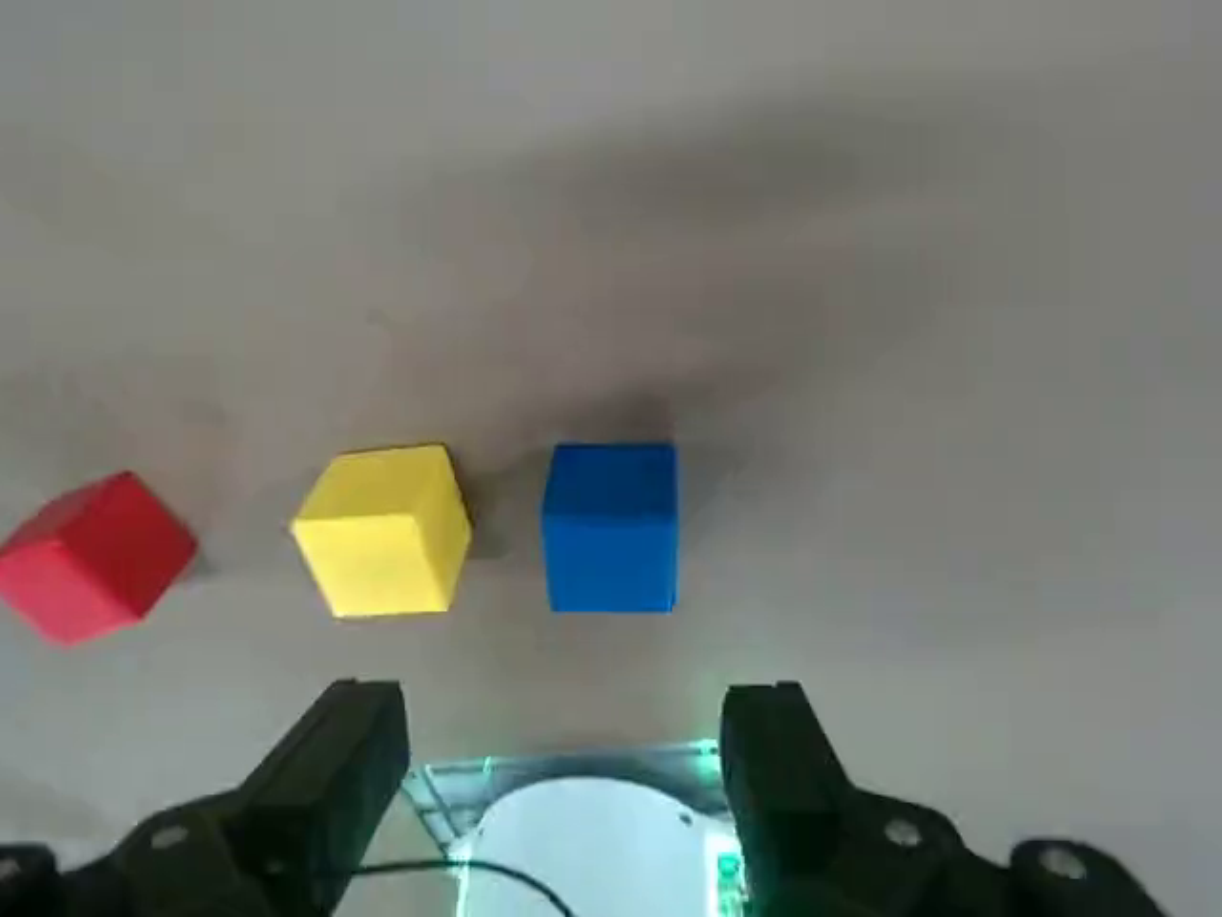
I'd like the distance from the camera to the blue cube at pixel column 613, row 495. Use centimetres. 26.7 centimetres
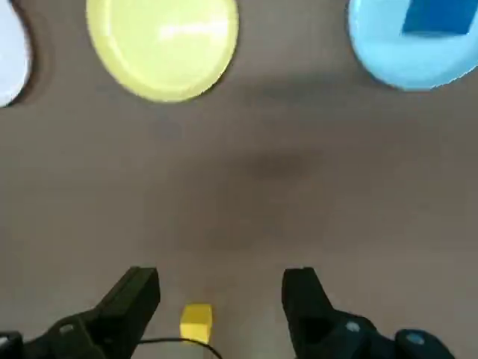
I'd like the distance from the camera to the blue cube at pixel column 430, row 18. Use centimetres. 30.6 centimetres
